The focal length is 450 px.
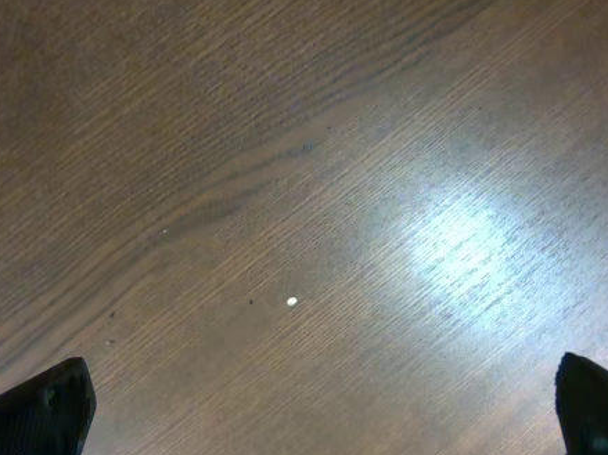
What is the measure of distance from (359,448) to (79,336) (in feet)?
0.590

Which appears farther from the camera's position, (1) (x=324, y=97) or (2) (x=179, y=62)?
(1) (x=324, y=97)

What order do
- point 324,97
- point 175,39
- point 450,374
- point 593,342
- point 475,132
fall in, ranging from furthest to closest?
point 593,342 > point 450,374 > point 475,132 > point 324,97 > point 175,39

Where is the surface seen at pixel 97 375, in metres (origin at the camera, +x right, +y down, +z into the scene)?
(-0.104, 0.075, 0.229)

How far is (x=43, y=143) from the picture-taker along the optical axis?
0.196m

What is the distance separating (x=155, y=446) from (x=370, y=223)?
0.169m

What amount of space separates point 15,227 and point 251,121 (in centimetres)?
11.7

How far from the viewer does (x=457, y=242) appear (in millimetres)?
265

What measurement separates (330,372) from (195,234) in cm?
11.4

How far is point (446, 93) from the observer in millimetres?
240

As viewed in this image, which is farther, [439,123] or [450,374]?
[450,374]

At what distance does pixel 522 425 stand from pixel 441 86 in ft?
0.801

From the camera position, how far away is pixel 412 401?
0.286 meters

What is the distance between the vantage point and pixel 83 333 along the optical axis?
222 mm

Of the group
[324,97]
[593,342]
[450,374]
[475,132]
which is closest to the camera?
[324,97]

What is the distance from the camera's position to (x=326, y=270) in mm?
247

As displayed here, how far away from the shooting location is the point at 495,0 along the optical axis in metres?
0.234

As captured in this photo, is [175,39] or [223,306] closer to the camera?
[175,39]

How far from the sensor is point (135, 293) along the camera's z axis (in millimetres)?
223

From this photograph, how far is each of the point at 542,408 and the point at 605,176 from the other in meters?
0.167

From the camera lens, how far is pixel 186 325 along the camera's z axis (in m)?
0.234

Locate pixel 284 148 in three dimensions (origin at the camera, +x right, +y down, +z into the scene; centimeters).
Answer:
(-1.0, -3.9, 22.5)

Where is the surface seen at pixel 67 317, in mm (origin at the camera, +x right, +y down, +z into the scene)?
(-114, 43, 218)
